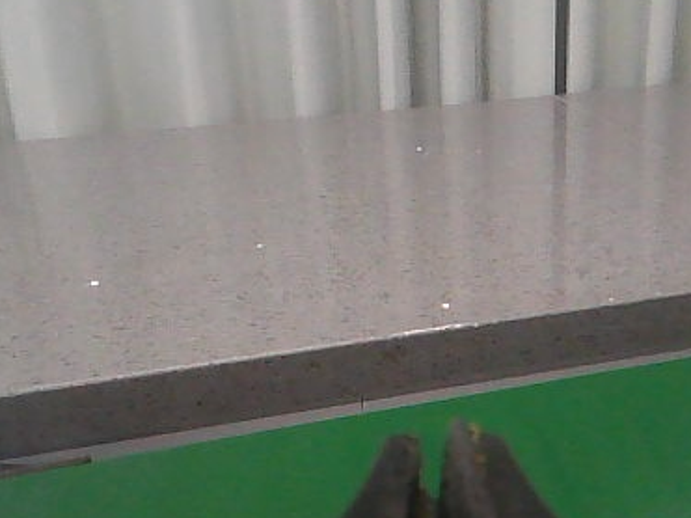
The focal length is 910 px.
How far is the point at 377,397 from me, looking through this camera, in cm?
~58.0 centimeters.

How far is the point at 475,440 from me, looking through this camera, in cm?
~11.3 centimeters.

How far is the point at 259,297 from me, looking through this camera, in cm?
~64.4 centimeters.

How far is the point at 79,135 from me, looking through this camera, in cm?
~116.5 centimeters.

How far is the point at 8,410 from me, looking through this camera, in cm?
~54.7 centimeters.

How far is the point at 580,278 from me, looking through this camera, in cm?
~62.9 centimeters.

